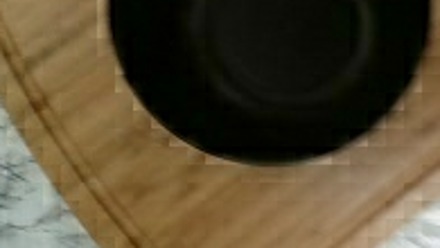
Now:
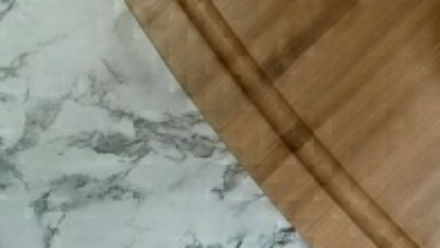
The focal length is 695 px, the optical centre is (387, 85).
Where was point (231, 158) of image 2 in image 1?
[10, 109]
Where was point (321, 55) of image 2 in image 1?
[59, 59]
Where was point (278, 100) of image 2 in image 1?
[32, 81]
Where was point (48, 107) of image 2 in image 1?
out of view
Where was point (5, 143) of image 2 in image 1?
out of view
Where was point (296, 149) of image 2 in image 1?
[37, 109]
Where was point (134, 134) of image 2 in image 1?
out of view
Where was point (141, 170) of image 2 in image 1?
out of view
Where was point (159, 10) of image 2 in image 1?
out of view
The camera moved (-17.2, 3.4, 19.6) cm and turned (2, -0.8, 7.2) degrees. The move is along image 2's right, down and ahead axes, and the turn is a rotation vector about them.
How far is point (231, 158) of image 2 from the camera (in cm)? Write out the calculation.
Same point in image 1: (10, 109)
Lens distortion: small
Without the rotation = (10, 109) rotated by (-2, 0.8, -7.2) degrees = (29, 179)
Shift in x = 29 − 231 = -202 px
Pixels from centre = 29 − 387 = -358 px
Depth = (focal length × move right − pixels from centre × move ahead) ÷ shift = (695 × (-17.2) − (-358) × 19.6) ÷ (-202) = (-11954 − (-7016.8)) ÷ (-202) = -4937.2 ÷ (-202) = 24.4 cm
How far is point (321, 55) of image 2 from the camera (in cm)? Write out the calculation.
Same point in image 1: (59, 59)
Lens distortion: small
Without the rotation = (59, 59) rotated by (-2, 0.8, -7.2) degrees = (72, 124)
Shift in x = 72 − 321 = -249 px
Pixels from centre = 72 − 387 = -315 px
Depth = (focal length × move right − pixels from centre × move ahead) ÷ shift = (695 × (-17.2) − (-315) × 19.6) ÷ (-249) = (-11954 − (-6174)) ÷ (-249) = -5780 ÷ (-249) = 23.2 cm
